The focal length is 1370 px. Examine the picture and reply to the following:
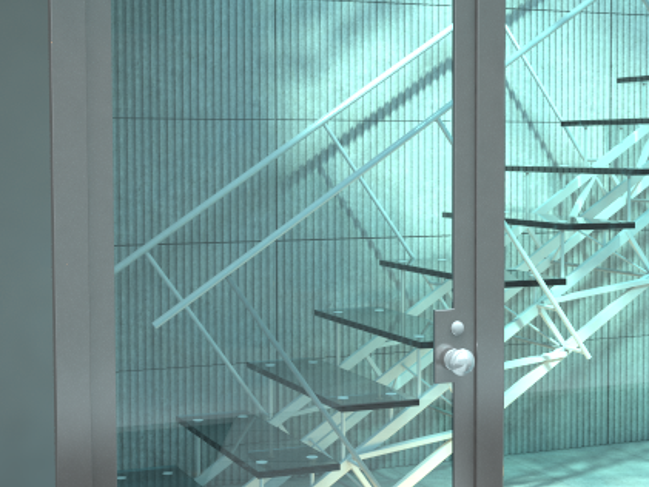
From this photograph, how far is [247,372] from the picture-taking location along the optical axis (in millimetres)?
2503

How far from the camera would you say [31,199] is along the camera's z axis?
4.31 meters

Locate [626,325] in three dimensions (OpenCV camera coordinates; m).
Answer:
(0.62, 0.17, 2.79)

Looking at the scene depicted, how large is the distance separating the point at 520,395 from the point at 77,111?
40.4 inches

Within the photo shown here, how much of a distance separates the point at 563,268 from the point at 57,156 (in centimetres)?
102

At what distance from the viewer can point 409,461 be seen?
263 centimetres

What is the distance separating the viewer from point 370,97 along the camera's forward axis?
2554 mm

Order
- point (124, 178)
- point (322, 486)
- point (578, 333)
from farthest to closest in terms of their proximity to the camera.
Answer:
point (578, 333)
point (322, 486)
point (124, 178)

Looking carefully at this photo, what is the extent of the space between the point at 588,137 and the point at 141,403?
3.37 ft

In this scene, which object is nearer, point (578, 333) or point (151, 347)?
point (151, 347)

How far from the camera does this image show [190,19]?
242cm

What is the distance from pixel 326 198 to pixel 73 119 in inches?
19.1

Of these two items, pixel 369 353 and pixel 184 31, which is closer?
pixel 184 31

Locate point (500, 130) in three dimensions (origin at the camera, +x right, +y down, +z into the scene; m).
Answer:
(0.34, -0.22, 2.64)

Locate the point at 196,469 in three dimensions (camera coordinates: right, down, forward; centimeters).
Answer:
(-23, 41, 248)

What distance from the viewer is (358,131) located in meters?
2.55

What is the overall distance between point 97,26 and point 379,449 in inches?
37.0

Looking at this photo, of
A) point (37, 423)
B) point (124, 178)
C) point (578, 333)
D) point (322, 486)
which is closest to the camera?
point (124, 178)

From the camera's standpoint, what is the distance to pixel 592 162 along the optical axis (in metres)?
2.73

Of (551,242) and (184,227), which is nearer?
(184,227)

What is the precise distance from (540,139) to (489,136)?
118 mm

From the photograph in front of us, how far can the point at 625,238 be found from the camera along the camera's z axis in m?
2.77

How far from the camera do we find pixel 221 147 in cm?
246
